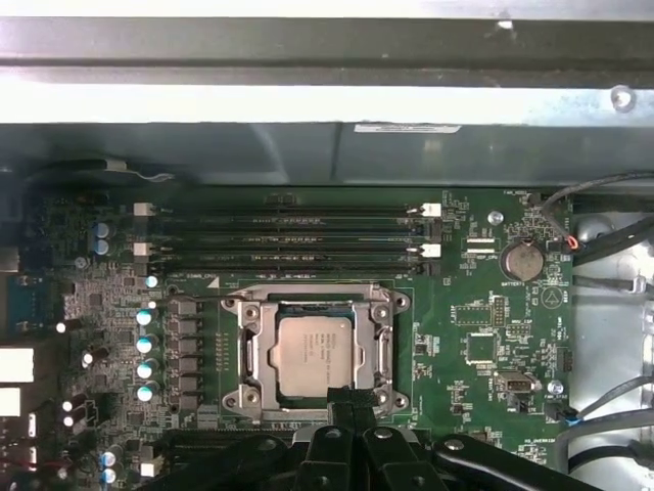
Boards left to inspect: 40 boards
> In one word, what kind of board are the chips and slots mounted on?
Motherboard
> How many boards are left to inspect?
There are 40 boards left to inspect.
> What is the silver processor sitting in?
The silver processor is sitting in a metal-framed socket on the green circuit board.
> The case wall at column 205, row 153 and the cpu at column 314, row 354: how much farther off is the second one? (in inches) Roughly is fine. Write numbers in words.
Two inches.
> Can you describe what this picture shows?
A black gripper reaches over a green computer motherboard inside a metal case, with a processor in its socket, memory slots, a round battery and cables at the side.
